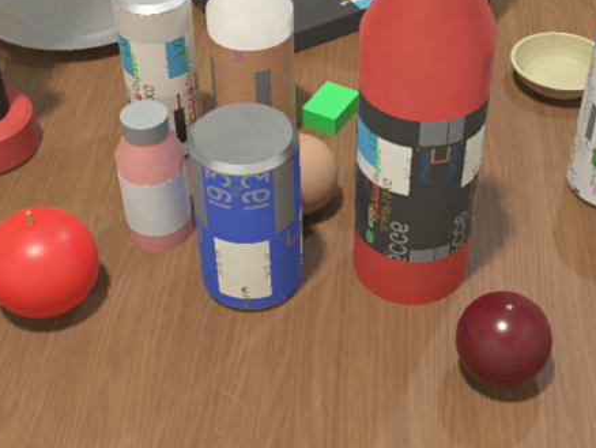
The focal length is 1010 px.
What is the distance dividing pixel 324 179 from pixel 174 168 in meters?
0.102

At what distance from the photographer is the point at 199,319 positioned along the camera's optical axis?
0.646m

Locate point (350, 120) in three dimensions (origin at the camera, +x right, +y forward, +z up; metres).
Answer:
(0.041, 0.792, 0.082)

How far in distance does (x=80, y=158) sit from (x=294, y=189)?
232 millimetres

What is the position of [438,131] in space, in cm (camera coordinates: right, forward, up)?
(7.8, 55.2, 5.1)

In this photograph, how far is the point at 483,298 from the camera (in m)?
0.586

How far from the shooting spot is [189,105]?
73.2 centimetres

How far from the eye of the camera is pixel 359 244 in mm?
646

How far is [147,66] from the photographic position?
2.285 feet

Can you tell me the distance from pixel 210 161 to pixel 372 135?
9.3 cm

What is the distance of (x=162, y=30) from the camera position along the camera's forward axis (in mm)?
678

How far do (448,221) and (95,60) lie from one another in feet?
1.275

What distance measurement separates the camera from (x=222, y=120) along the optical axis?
59.6 centimetres

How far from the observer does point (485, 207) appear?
717mm
